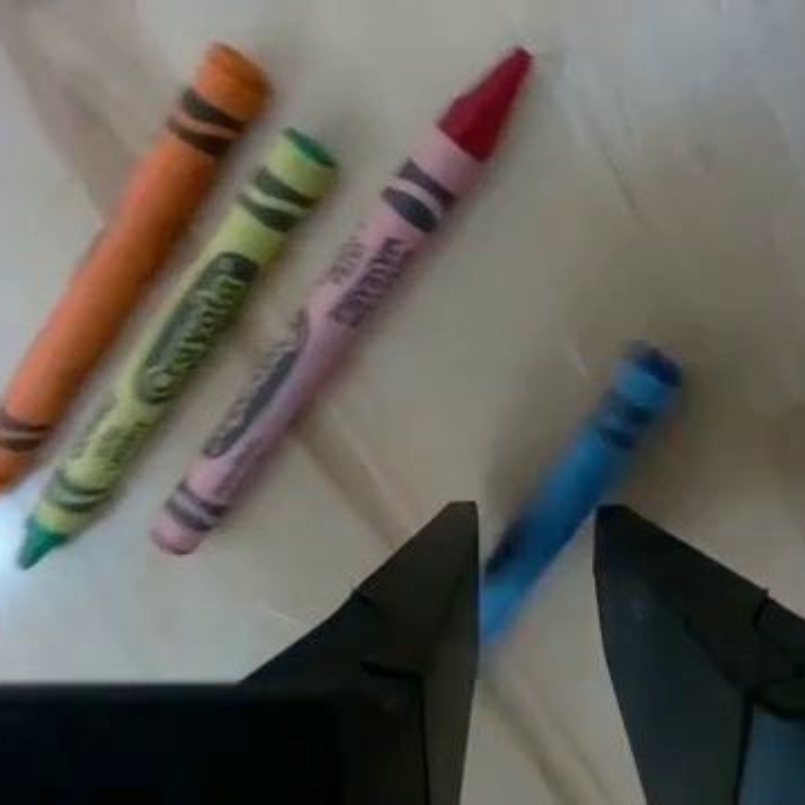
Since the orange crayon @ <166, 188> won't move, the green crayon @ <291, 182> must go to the left in the image to meet it.
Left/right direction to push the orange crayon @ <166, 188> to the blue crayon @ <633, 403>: right.
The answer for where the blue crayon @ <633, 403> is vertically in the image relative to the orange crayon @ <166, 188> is down.
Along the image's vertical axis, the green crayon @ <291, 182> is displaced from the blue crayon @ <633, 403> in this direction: up.
